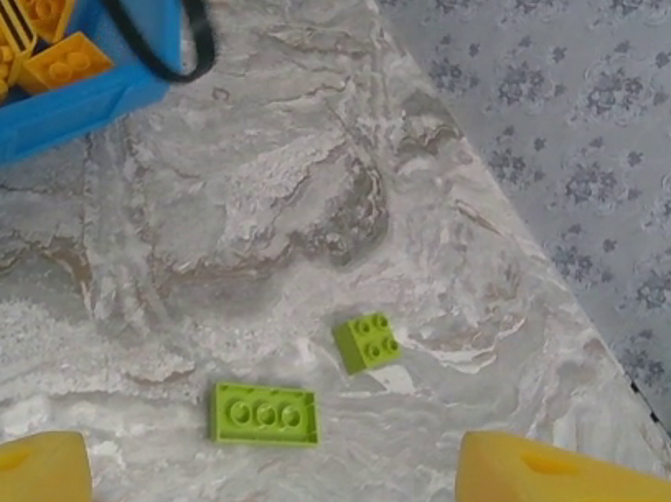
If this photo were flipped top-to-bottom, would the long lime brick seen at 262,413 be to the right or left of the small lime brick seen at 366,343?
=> Left.
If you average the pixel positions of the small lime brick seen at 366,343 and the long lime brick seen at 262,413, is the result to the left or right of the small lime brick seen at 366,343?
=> Left.
